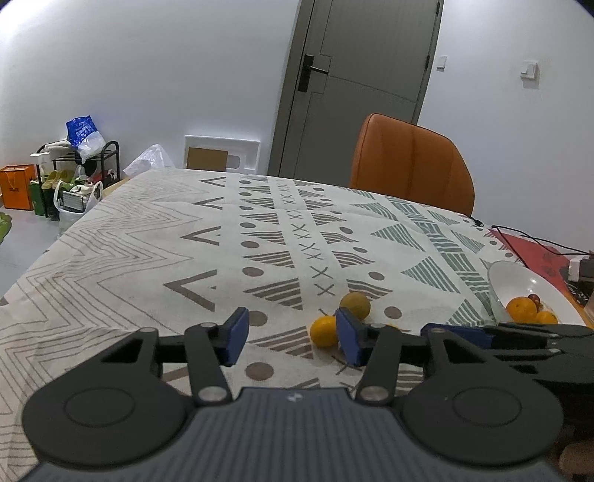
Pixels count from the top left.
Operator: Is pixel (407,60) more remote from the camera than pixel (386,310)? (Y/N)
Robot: Y
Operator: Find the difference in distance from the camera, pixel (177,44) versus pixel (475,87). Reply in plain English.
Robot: The distance from the camera to pixel (177,44) minus the distance to pixel (475,87) comes out to 153 mm.
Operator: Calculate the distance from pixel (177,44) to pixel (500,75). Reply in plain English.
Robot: The distance from pixel (177,44) to pixel (500,75) is 1700 mm.
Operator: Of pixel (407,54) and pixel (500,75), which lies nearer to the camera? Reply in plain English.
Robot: Looking at pixel (407,54) and pixel (500,75), the camera sits closer to pixel (500,75).
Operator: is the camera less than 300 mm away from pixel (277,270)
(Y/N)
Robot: Y
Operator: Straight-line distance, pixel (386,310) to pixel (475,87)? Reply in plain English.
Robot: A straight line from pixel (386,310) to pixel (475,87) would be 1433 mm long.
